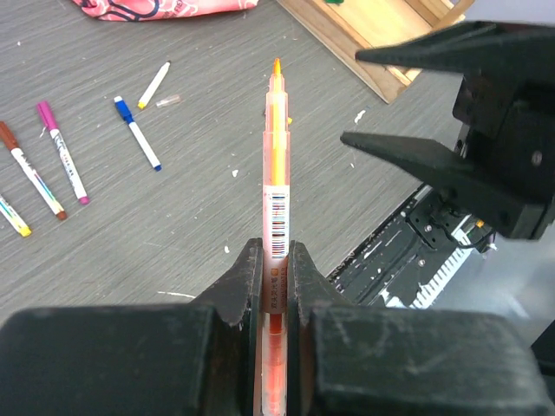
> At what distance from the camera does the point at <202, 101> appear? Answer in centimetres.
I'd estimate 48.4 centimetres.
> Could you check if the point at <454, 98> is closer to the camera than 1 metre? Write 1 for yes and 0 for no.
1
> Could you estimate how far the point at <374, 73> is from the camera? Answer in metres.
It's 0.554 metres away.
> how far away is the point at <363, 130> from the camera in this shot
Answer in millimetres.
Maybe 554 millimetres.
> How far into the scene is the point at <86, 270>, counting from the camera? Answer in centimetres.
About 38.8 centimetres.
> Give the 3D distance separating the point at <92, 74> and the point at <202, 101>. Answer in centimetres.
It comes to 14.7 centimetres.
